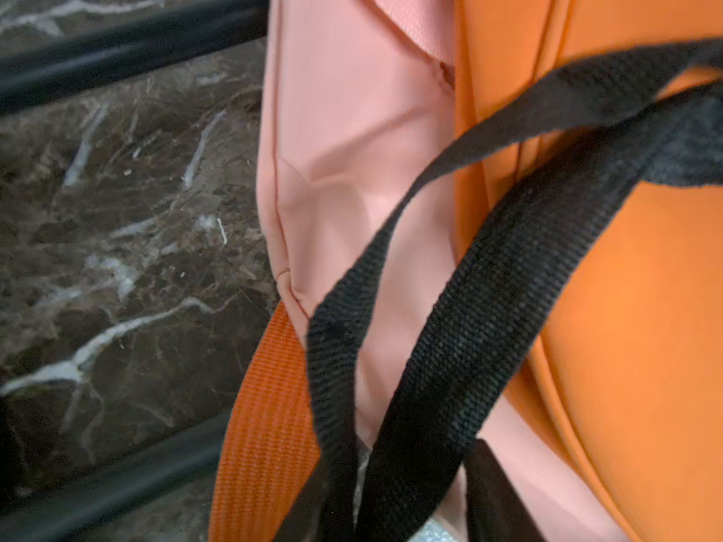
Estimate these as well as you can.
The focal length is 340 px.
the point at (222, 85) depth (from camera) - 7.4 in
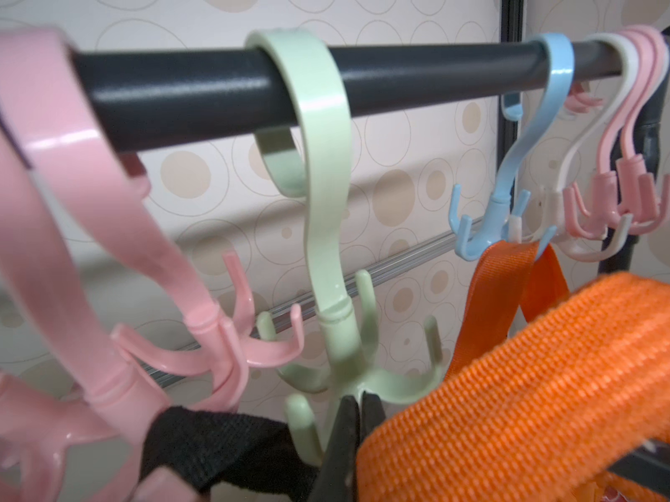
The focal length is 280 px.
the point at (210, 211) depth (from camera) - 16.5 in
